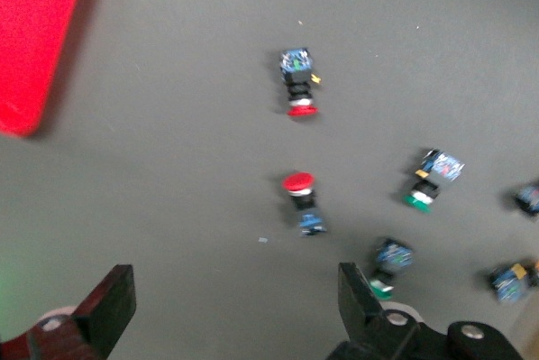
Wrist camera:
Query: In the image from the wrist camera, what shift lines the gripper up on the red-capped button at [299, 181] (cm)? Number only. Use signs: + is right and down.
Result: [+6.0, -0.4]
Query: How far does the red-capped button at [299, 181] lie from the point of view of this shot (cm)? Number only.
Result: 44.1
